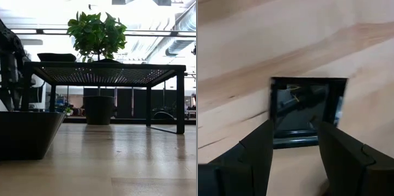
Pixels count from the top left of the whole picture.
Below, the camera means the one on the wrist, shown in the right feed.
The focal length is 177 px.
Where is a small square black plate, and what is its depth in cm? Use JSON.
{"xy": [301, 106], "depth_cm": 15.5}
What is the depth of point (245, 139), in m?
0.078
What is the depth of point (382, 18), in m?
0.151
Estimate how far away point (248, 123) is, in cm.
15.5
